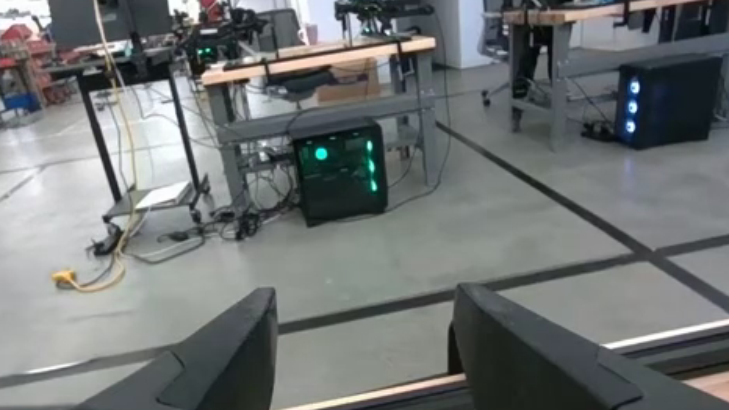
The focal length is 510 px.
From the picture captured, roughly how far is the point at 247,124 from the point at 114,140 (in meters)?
1.808

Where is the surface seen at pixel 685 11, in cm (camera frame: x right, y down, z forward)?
(208.2, -125.8, 352.9)

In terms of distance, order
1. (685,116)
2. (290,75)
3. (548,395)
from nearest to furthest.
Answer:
(548,395)
(290,75)
(685,116)

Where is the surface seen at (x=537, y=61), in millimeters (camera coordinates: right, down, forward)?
(1141, -954, 3527)

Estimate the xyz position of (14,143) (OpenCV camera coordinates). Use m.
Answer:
(-3.617, -0.645, 4.911)

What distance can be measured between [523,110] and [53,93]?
16.276ft

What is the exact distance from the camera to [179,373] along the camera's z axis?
0.064 meters

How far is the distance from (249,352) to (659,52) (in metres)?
3.749

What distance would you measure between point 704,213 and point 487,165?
3.922 ft

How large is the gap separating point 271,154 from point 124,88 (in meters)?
0.817

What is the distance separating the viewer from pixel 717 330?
34.8 cm

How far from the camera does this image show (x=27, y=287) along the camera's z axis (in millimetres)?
2298

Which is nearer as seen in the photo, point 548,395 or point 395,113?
point 548,395

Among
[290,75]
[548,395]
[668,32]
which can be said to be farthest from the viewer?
[668,32]

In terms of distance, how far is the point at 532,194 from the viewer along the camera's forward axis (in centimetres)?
274.3

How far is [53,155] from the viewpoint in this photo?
175.16 inches

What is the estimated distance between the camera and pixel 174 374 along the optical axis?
0.210ft

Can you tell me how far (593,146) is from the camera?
3.347 m

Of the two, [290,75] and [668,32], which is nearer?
[290,75]

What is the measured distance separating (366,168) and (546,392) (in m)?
2.588

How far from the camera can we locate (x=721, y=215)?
91.63 inches

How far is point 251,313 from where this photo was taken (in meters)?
0.088
